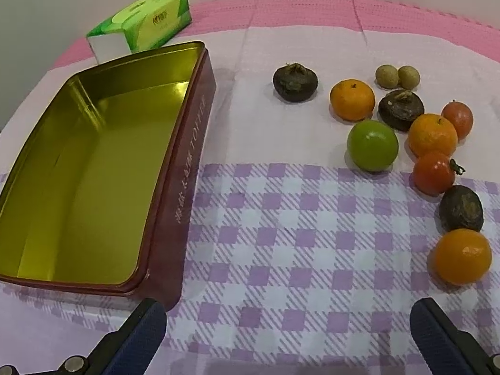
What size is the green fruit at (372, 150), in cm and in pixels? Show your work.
Actual size ≈ 3.7 cm
Edges: (372, 120), (372, 172)
Size in pixels = 172 − 120 = 52 px
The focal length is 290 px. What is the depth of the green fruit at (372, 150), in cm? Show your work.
Depth = focal length × actual size ÷ size in pixels = 290 × 3.7 ÷ 52 = 20.6 cm
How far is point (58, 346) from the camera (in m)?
0.150
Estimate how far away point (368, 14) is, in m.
0.363
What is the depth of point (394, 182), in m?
0.207
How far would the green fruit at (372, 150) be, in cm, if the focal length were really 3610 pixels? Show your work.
Depth = focal length × actual size ÷ size in pixels = 3610 × 3.7 ÷ 52 = 256.9 cm
